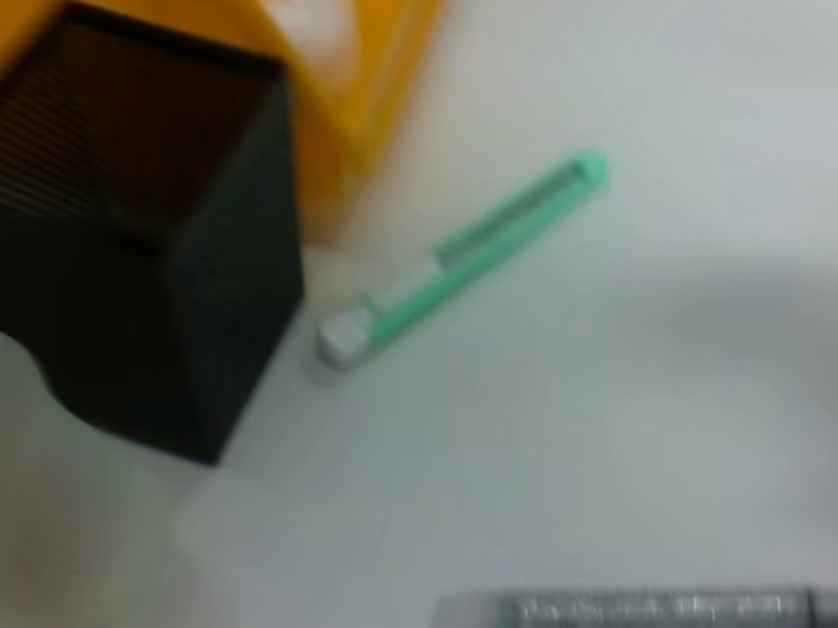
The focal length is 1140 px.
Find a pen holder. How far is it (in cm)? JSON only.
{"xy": [111, 195], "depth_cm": 37.5}
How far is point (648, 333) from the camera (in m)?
0.388
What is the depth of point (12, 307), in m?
0.318
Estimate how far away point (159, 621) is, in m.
0.327
